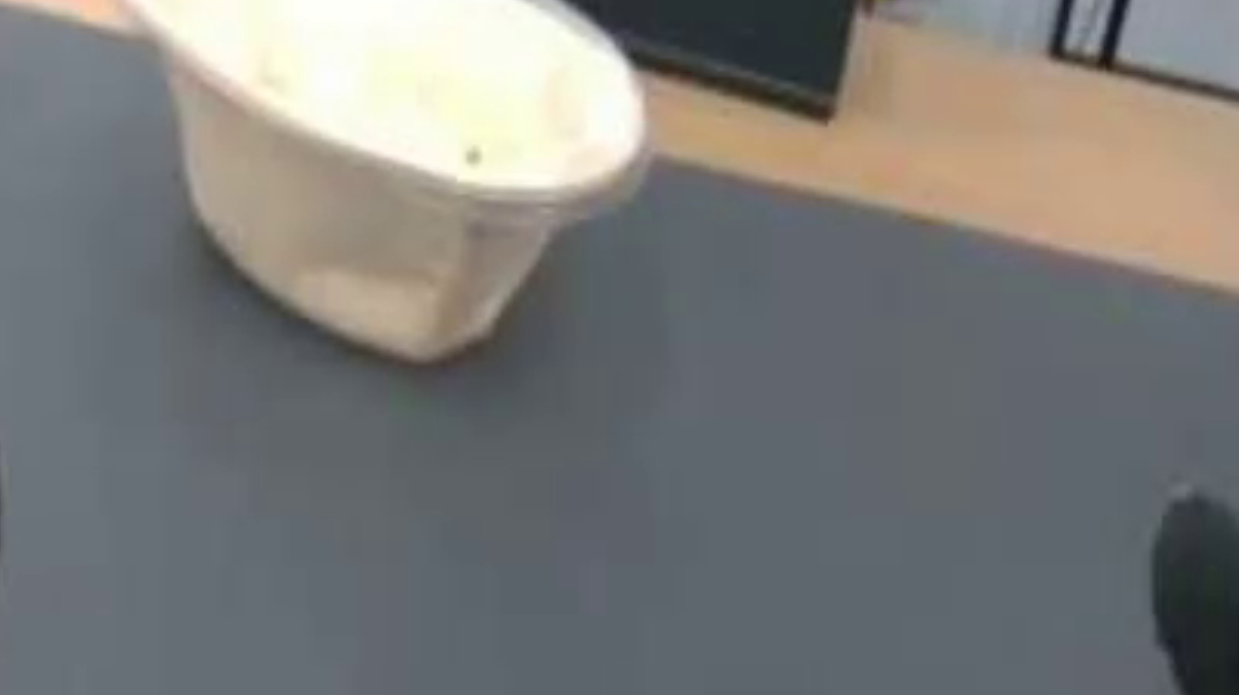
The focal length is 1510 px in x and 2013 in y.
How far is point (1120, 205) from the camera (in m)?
0.690
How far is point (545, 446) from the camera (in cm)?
46.0
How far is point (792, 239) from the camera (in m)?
0.599
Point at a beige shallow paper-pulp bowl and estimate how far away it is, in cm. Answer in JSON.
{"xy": [369, 211], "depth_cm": 44.0}
